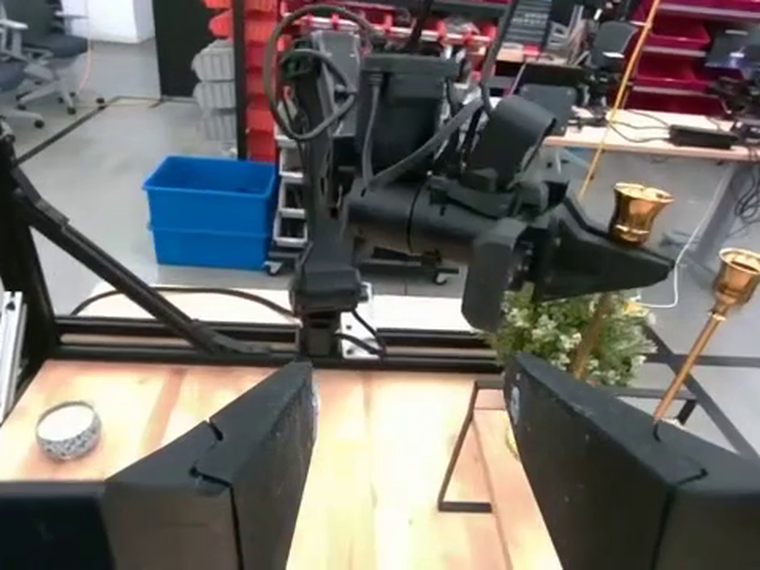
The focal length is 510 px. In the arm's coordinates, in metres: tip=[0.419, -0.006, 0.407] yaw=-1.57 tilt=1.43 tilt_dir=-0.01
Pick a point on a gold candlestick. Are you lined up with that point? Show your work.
Gold candlestick: pixel (746, 268)
Going straight down, the gripper lands: below the image
Error right in the image ≈ 0.243 m
Error up in the image ≈ 0.210 m
Image right, in the arm's axes = (cos(yaw), sin(yaw)) = (cos(-1.57), sin(-1.57)) = (0.001, -1.000)
Image up, in the arm's axes = (-sin(yaw), cos(yaw)) = (1.000, 0.001)
Move = error right × image right + error up × image up = 0.243 × (0.001, -1.000) + 0.210 × (1.000, 0.001) = (0.210, -0.243) m
Target = tip + move = (0.419, -0.006) + (0.210, -0.243) = (0.629, -0.249) m
Distance to move = √(0.210² + (-0.243)²) = 0.321 m
Lined up (within 0.02 m)? 0.321 ≥ 0.02, so no
